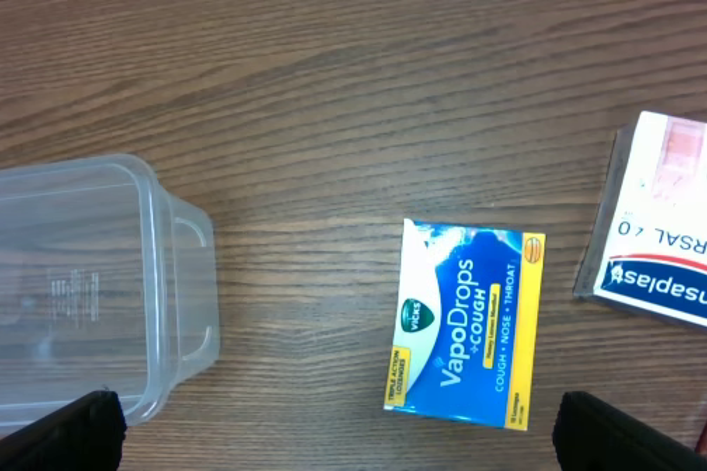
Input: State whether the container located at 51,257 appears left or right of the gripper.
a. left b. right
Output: a
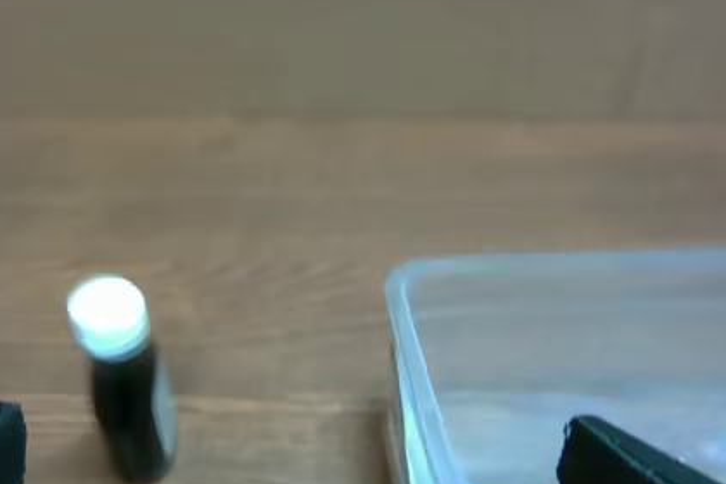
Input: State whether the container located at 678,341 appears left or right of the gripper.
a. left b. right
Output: b
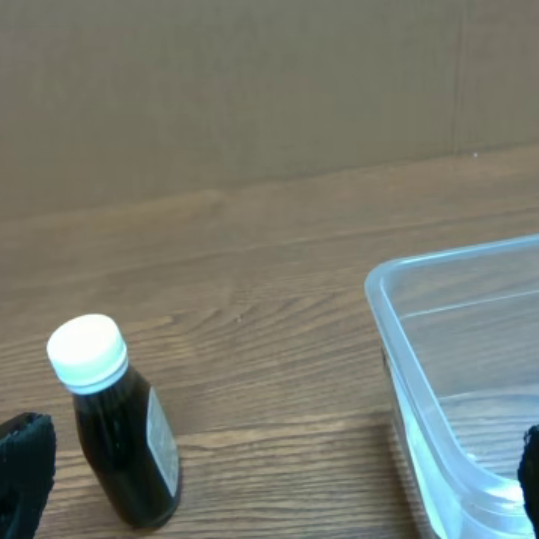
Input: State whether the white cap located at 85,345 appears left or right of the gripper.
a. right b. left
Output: b
